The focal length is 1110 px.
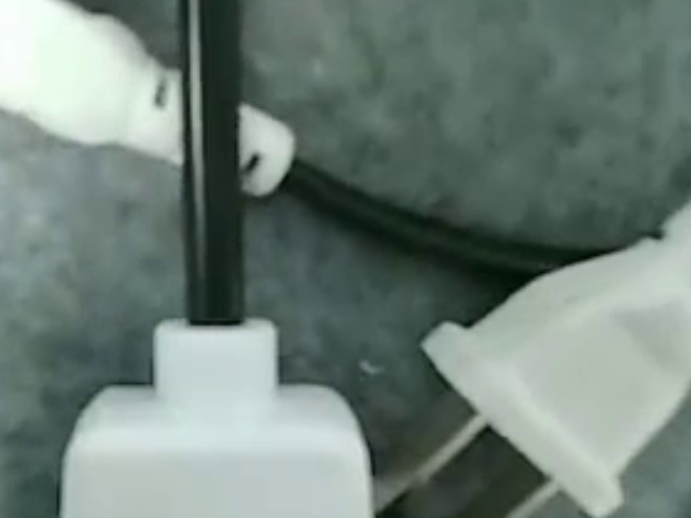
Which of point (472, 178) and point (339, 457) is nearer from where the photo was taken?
point (339, 457)

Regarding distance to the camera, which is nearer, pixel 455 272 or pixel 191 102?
pixel 191 102

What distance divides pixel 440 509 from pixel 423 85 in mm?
44

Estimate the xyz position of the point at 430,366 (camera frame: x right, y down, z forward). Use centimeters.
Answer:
(0.9, 1.2, 12.1)

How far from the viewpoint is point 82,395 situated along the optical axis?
0.11 m

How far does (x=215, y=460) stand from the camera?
3.78 inches

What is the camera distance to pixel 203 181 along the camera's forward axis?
0.10 m

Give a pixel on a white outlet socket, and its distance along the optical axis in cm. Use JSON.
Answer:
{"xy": [220, 469], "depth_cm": 9.6}

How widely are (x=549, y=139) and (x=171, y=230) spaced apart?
0.04m

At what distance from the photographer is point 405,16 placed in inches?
4.52

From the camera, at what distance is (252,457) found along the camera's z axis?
96mm

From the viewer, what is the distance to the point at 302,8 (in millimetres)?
112

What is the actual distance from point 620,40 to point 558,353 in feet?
0.11

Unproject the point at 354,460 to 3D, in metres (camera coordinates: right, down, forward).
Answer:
(0.001, 0.018, 0.098)

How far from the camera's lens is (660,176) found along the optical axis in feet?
0.40

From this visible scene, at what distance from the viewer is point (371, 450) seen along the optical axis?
0.395 ft
